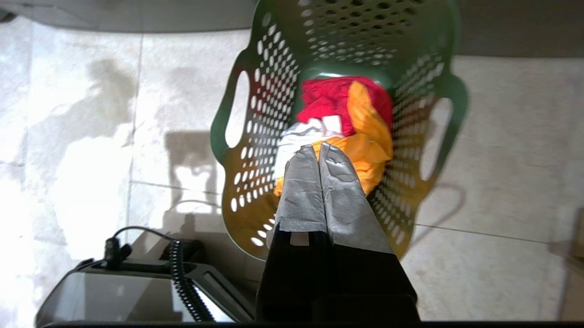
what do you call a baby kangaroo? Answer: A joey
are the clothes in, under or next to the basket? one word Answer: In
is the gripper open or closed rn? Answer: It looks closed, or nearly so, with the two grey fingers together.
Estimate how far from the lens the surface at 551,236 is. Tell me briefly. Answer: About 63 centimetres.
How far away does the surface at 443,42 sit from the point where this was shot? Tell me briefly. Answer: That's 39 centimetres.
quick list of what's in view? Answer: A green and yellow basket with red, white and orange cloth in it, a pale tiled floor, grey gripper fingers, and a device with a black coiled cable.
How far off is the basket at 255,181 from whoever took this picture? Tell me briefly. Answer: Roughly 52 centimetres from the viewpoint.
